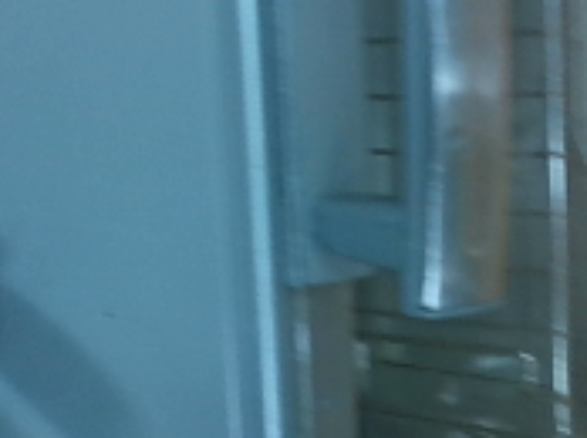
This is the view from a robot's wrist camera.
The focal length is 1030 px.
<question>does the point at (x=274, y=422) sit further than 0.2 m away from the lens
Answer yes or no.</question>
<answer>Yes.</answer>
<question>does the point at (x=389, y=261) sit further than 0.3 m away from the lens
Answer yes or no.</question>
<answer>No.</answer>
<question>does the point at (x=473, y=240) sit further than 0.4 m away from the lens
Answer yes or no.</question>
<answer>No.</answer>
<question>does the point at (x=136, y=102) sit further than 0.4 m away from the lens
Answer yes or no.</question>
<answer>No.</answer>
